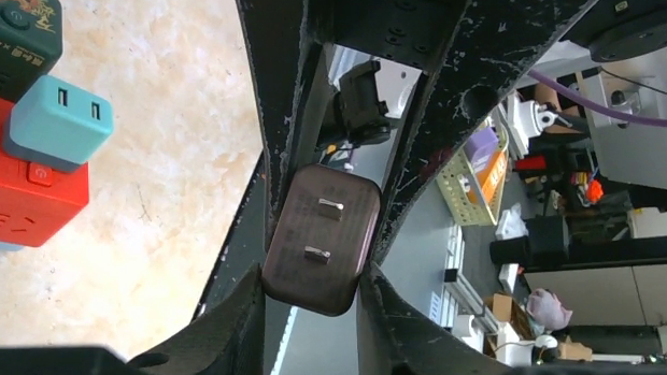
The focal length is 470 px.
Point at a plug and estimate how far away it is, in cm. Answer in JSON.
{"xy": [58, 130], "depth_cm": 24.2}
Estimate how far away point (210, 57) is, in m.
0.51
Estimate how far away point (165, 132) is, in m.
0.45
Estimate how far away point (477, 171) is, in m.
0.97
